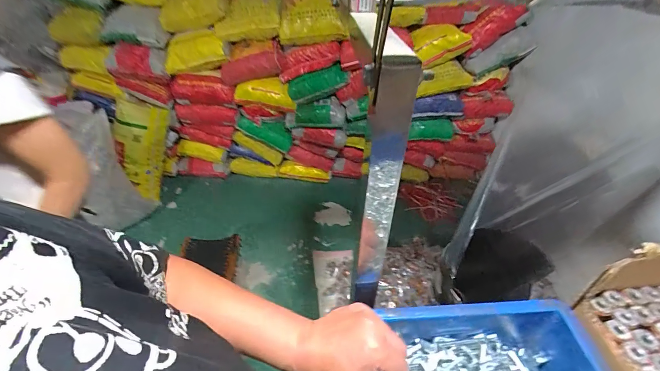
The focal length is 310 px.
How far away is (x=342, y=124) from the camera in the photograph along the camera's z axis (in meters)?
1.809

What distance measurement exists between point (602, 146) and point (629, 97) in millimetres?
228

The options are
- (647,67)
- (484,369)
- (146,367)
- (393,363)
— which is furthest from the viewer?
(647,67)

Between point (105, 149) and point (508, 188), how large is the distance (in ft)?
7.574

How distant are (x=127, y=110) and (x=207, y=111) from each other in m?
0.507

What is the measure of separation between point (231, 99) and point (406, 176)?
4.002 feet

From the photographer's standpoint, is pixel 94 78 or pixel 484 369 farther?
pixel 94 78

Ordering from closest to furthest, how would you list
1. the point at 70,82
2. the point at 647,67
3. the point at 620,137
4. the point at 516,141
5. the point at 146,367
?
the point at 146,367 → the point at 647,67 → the point at 620,137 → the point at 516,141 → the point at 70,82

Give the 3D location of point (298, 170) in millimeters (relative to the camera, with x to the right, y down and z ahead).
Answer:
(-216, -107, 2153)

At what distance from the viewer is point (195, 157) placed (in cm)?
210.5

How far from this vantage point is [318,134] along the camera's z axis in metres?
1.888

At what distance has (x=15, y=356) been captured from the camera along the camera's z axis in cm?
13.8

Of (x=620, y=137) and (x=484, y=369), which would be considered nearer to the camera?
(x=484, y=369)

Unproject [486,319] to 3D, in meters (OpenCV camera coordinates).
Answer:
(0.202, 0.172, 0.398)

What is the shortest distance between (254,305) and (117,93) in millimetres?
1977

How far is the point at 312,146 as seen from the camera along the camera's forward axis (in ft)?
6.574

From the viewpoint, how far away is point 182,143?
202.7cm

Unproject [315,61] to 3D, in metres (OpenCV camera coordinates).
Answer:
(-0.077, -0.643, 1.601)

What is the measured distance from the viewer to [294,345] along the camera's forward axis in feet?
1.072

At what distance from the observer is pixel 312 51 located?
167.5 cm

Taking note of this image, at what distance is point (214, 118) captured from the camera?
72.68 inches

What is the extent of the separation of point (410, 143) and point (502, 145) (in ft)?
1.749
